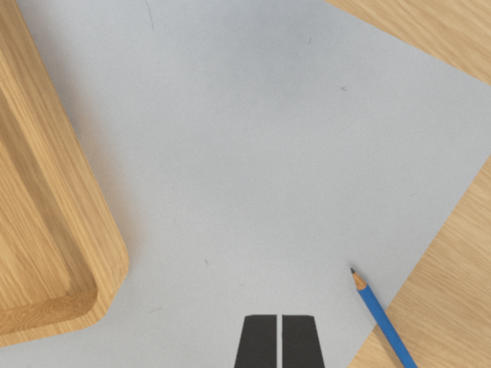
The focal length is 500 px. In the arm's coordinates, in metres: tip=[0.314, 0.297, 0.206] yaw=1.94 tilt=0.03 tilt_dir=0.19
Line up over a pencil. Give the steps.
Pencil: at (389, 332)
Spot straight below the gripper: (281, 110)
Offset right in the picture ≈ 0.071 m
Offset up in the picture ≈ -0.143 m
Picture right, in the arm's axes = (cos(yaw), sin(yaw)) = (cos(1.94), sin(1.94)) = (-0.361, 0.933)
Picture up, in the arm's axes = (-sin(yaw), cos(yaw)) = (-0.933, -0.361)
Move = offset right × picture right + offset up × picture up = 0.071 × (-0.361, 0.933) + (-0.143) × (-0.933, -0.361) = (0.108, 0.118) m
Target = tip + move = (0.314, 0.297) + (0.108, 0.118) = (0.422, 0.415) m
Length of the move = √(0.108² + 0.118²) = 0.160 m
Lined up before moving (within 0.02 m)? 0.160 ≥ 0.02, so no
